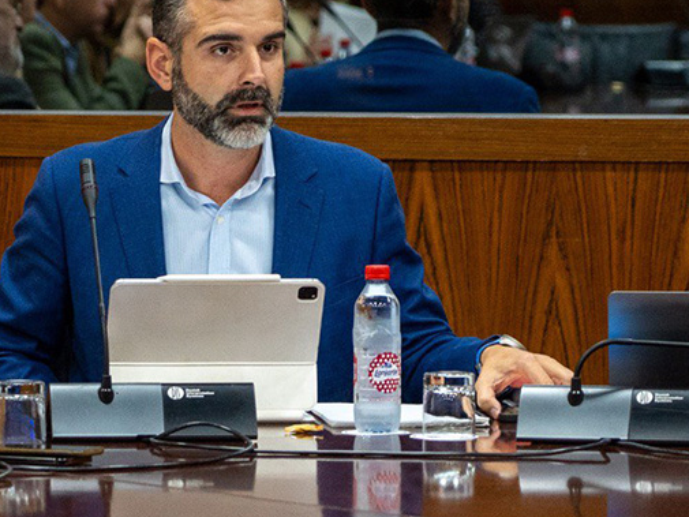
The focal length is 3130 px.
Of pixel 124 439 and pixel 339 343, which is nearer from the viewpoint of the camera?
pixel 124 439

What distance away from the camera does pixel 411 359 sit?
525 centimetres

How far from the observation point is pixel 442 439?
426 cm

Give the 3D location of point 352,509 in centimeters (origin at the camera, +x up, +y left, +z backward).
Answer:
(-27, -1, -331)

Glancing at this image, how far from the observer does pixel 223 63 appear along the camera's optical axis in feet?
17.9

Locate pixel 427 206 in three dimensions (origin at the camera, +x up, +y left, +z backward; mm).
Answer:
(127, -204, -7682)

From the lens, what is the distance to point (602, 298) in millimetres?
7760

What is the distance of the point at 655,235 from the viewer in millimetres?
7704

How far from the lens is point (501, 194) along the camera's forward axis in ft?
25.2

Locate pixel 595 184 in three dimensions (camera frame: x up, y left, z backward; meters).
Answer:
(0.18, -0.62, -7.70)

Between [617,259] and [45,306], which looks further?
[617,259]

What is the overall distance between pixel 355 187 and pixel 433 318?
329mm

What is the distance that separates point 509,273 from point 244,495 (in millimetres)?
4326

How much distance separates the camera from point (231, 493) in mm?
3500

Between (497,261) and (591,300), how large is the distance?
25 cm

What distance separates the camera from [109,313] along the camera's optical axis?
14.4 feet

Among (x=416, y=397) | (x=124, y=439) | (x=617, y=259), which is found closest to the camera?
(x=124, y=439)

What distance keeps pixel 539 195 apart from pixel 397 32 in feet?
2.15

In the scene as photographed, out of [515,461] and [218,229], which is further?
[218,229]

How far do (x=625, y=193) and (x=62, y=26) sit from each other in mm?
1642

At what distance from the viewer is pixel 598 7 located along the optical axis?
385 inches

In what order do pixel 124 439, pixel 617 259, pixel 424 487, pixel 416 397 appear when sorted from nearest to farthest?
pixel 424 487 → pixel 124 439 → pixel 416 397 → pixel 617 259

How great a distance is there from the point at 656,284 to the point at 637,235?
134 millimetres
